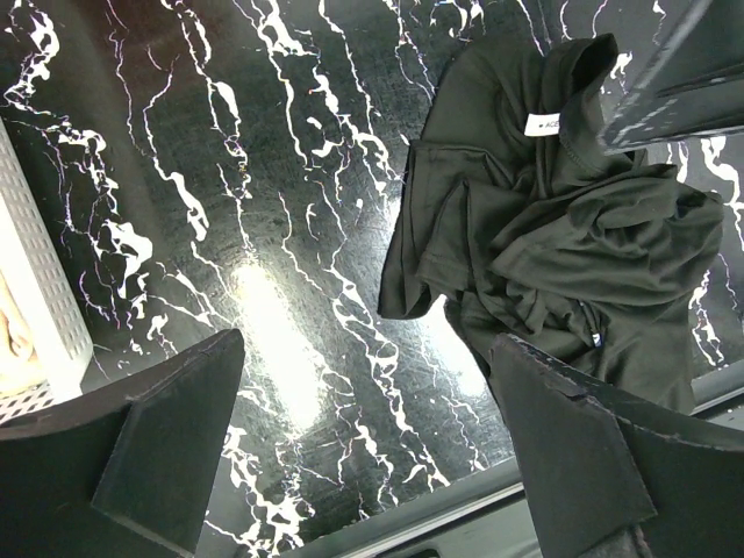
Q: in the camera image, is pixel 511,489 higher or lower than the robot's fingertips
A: In the camera image, pixel 511,489 appears lower than the robot's fingertips.
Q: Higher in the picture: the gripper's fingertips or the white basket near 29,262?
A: The white basket near 29,262 is higher in the picture.
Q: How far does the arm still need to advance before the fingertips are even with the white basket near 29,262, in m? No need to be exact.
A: It's 0.08 m.
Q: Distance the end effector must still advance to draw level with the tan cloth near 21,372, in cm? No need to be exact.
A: About 4 cm along the axis.
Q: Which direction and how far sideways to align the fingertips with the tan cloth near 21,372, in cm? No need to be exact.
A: Should be 19 cm left.
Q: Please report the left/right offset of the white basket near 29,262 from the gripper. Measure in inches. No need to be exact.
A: Close to 7 in left.
